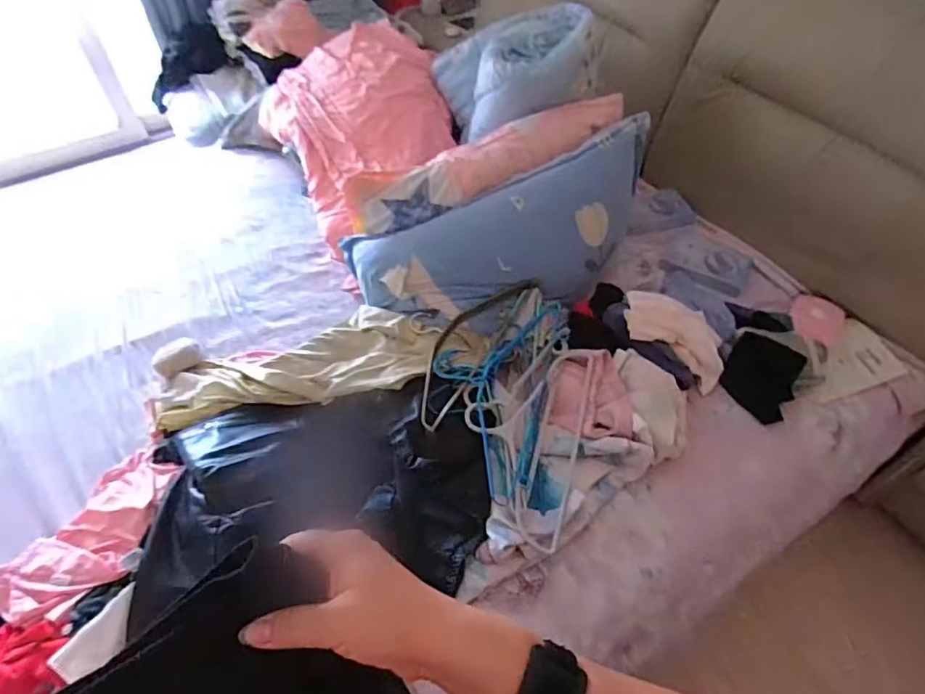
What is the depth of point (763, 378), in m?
1.169
